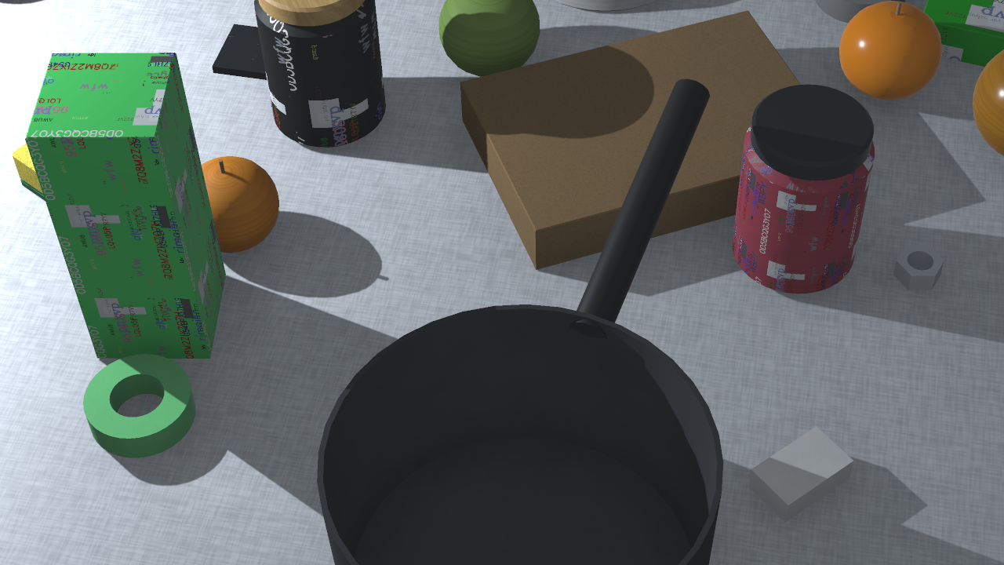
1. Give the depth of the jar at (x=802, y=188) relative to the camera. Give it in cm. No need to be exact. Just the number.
96
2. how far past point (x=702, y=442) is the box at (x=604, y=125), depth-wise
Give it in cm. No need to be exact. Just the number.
24
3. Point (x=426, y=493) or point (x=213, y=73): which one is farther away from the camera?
point (x=213, y=73)
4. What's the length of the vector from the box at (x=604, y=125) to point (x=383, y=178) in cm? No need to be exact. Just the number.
15
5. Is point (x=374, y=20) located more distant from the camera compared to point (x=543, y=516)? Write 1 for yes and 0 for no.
1
